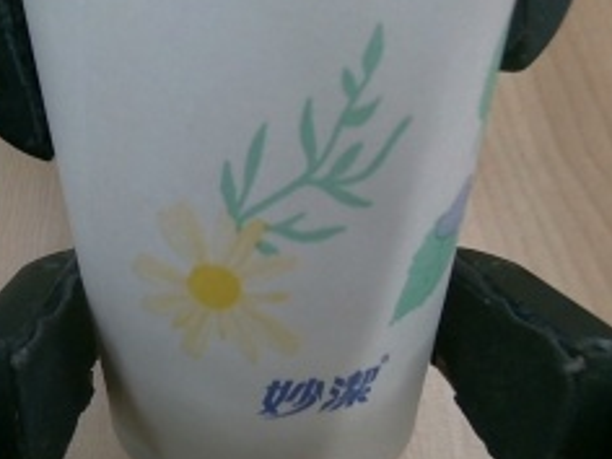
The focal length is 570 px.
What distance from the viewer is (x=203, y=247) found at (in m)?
0.064

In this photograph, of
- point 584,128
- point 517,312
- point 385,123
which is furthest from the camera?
point 584,128

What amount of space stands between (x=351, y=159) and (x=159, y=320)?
31 millimetres

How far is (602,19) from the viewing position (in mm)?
252

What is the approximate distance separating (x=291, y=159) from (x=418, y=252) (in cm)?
2.2

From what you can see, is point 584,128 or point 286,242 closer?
point 286,242

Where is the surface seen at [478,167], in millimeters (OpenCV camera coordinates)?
(60, -22, 214)

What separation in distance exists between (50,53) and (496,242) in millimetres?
167

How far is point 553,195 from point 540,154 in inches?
0.69

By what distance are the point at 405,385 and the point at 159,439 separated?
0.124 feet

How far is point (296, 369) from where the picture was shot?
7.3cm

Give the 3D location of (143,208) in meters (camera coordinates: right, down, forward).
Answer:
(-0.018, -0.002, 0.062)

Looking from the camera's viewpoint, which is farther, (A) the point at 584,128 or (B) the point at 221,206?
(A) the point at 584,128

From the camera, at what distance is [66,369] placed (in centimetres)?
7.4

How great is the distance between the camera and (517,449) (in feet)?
0.263

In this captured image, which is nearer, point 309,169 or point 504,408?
point 309,169

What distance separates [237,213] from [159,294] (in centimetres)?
1.6

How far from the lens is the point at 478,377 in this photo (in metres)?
0.088

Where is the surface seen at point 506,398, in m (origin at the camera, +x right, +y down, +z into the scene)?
(0.027, 0.023, 0.082)

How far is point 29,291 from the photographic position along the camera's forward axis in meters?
0.076

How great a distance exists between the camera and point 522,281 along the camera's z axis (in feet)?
0.295

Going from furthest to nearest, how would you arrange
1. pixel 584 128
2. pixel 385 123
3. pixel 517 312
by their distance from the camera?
pixel 584 128, pixel 517 312, pixel 385 123

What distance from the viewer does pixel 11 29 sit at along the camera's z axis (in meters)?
0.076
